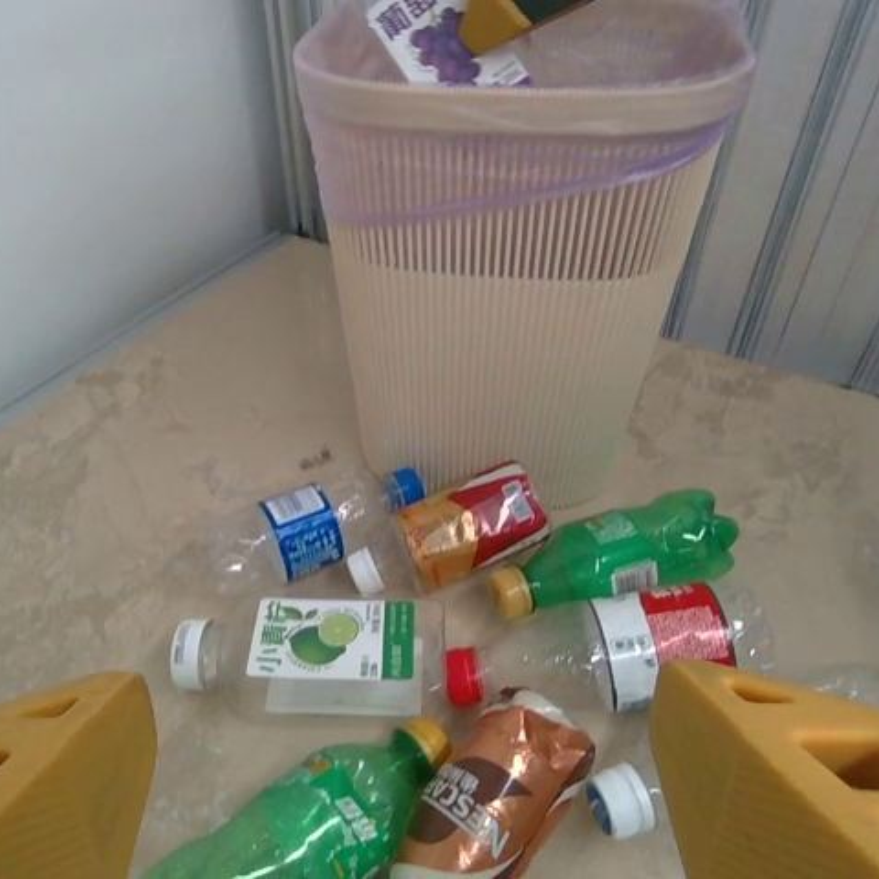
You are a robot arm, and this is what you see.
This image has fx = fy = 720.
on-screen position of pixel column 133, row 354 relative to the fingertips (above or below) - Above
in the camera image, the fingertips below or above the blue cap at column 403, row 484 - Below
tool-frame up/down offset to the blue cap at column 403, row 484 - 18.0 centimeters down
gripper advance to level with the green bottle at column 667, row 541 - 29.6 centimeters
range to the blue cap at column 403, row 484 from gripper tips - 40.9 centimeters
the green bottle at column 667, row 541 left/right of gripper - Right
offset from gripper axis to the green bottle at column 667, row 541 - 16.7 centimeters to the right, then 17.8 centimeters down
